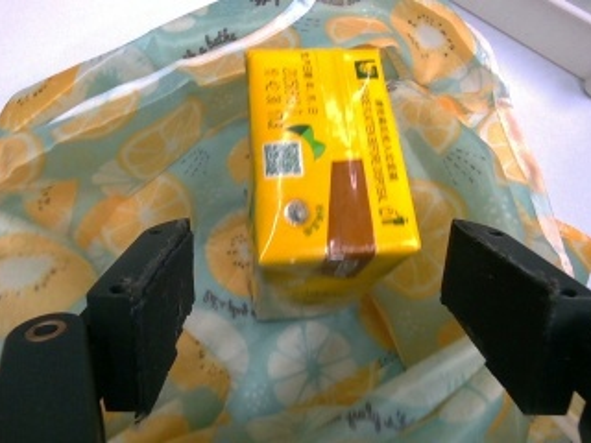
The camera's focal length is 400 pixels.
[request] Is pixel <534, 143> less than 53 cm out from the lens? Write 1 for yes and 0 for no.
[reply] 1
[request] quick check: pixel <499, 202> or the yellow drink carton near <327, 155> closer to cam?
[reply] yellow drink carton near <327, 155>
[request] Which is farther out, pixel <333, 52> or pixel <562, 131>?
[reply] pixel <562, 131>
